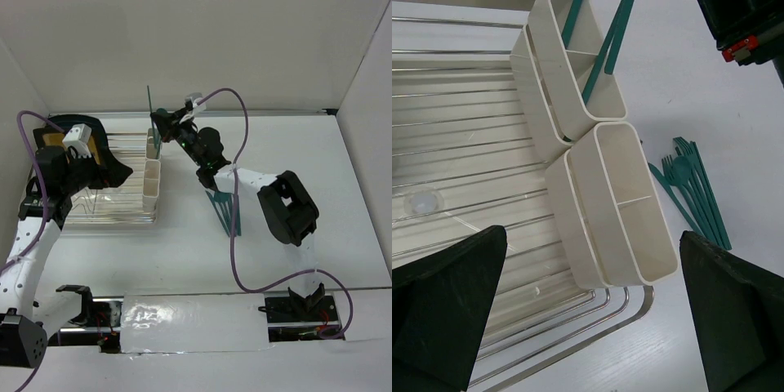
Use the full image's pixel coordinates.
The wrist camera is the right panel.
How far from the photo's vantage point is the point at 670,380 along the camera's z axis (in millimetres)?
412

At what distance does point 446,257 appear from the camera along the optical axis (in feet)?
0.341

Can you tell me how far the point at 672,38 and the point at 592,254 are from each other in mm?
489

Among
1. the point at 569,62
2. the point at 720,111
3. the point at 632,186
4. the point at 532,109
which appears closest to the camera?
the point at 569,62

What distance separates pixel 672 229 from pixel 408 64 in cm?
39.6

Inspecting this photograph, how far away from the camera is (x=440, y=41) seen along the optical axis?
0.400 metres

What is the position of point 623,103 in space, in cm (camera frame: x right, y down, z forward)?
(3.0, -7.8, 26.8)

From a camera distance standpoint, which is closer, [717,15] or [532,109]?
[717,15]

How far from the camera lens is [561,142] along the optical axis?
28.3cm

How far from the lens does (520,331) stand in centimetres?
35.2

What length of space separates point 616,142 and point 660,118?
0.898 feet

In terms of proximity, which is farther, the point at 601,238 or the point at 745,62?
the point at 601,238

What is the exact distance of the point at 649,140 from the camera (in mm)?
501

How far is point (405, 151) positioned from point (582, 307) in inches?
10.36

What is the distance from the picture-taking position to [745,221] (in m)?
0.542

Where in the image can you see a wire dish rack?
[449,123]

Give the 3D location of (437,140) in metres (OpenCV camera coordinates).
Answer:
(-0.163, -0.060, 0.357)

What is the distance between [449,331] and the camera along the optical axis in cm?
9.9
